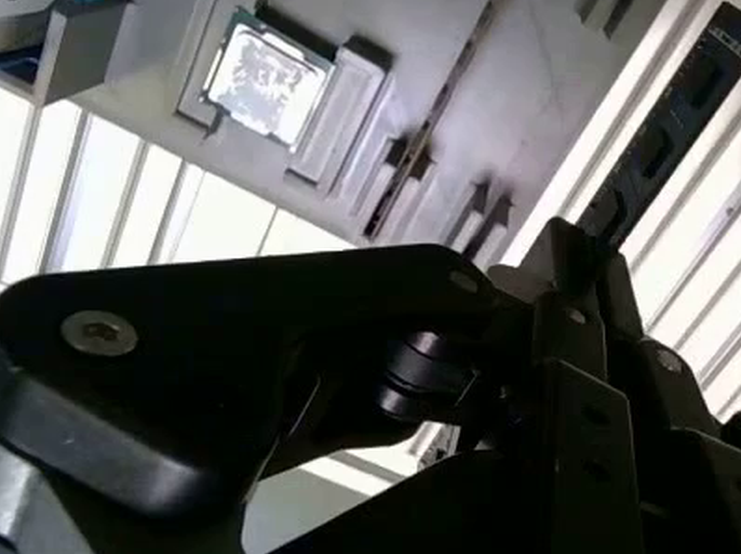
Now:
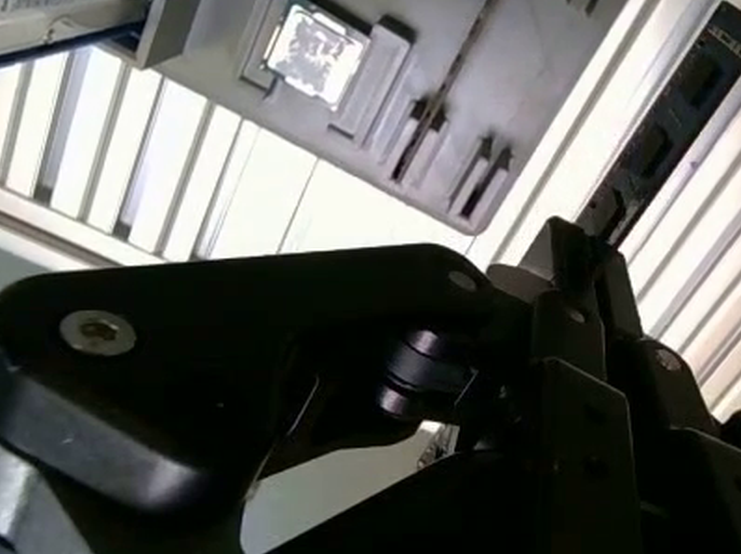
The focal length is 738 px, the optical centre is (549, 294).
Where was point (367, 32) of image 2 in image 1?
[331, 57]
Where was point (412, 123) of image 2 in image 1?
[388, 170]
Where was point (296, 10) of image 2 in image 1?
[242, 30]
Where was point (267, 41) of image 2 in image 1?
[207, 68]
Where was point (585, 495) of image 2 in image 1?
on the gripper
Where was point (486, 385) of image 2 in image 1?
on the gripper
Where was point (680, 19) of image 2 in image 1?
hidden
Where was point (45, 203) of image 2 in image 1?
out of view
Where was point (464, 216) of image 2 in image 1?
hidden
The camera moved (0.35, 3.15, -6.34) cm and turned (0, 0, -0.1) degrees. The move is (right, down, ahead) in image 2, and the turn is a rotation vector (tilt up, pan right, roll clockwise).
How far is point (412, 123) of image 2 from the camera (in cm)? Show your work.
In image 1: (388, 170)
Lens distortion: small
Corrected for the turn = (388, 170) rotated by (0, 0, 0.1) degrees = (388, 170)
Shift in y = 170 - 123 = 47 px
Pixels from centre = 170 - 294 = -124 px
Depth = (focal length · move down - pixels from centre · move ahead) / shift = (738 · 3.15 - (-124) · (-6.34)) / 47 = (2324.7 - 786.16) / 47 = 1538.54 / 47 = 32.7 cm
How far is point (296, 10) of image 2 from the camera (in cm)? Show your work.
In image 1: (242, 30)
Lens distortion: small
Corrected for the turn = (242, 30) rotated by (0, 0, 0.1) degrees = (242, 29)
Shift in x = 242 - 296 = -54 px
Pixels from centre = 242 - 549 = -307 px
Depth = (focal length · move right - pixels from centre · move ahead) / shift = (738 · 0.35 - (-307) · (-6.34)) / (-54) = (258.3 - 1946.38) / (-54) = -1688.08 / (-54) = 31.3 cm
